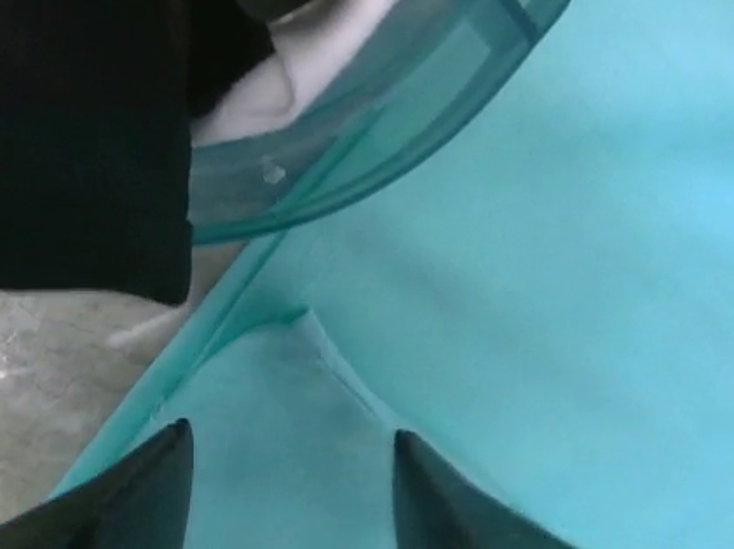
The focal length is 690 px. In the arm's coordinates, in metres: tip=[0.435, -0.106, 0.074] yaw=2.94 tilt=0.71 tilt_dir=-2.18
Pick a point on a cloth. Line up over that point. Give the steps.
Cloth: pixel (323, 35)
Going straight down, the gripper lands at: (235, 374)
Offset right in the picture ≈ -0.009 m, after correcting for the viewing angle (in raw pixels, the point is right of the landing spot)
Offset up in the picture ≈ 0.073 m
Picture right, in the arm's axes = (cos(yaw), sin(yaw)) = (cos(2.94), sin(2.94)) = (-0.980, 0.200)
Picture up, in the arm's axes = (-sin(yaw), cos(yaw)) = (-0.200, -0.980)
Move = offset right × picture right + offset up × picture up = -0.009 × (-0.980, 0.200) + 0.073 × (-0.200, -0.980) = (-0.006, -0.073) m
Goal = tip + move = (0.435, -0.106) + (-0.006, -0.073) = (0.429, -0.179) m
Distance to move = √((-0.006)² + (-0.073)²) = 0.073 m
Already lined up (within 0.02 m)? 0.073 ≥ 0.02, so no
